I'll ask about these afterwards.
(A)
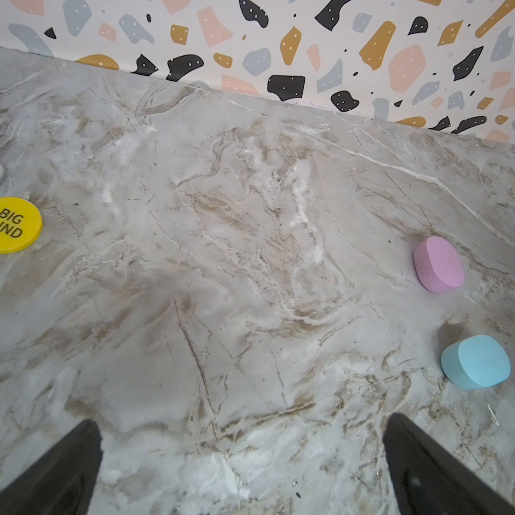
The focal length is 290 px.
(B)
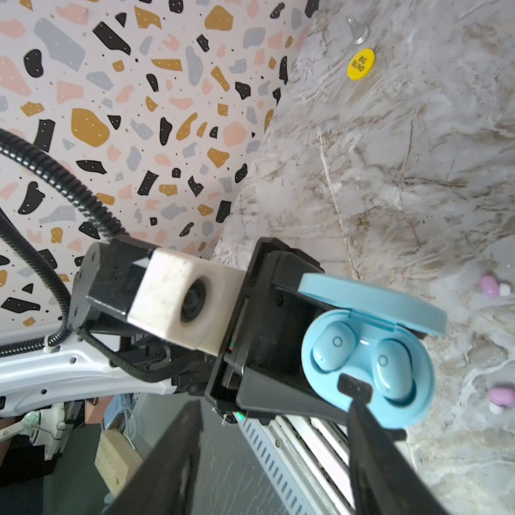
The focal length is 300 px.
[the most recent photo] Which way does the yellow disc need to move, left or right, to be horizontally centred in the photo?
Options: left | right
left
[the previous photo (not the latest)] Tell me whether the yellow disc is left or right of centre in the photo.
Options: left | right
left
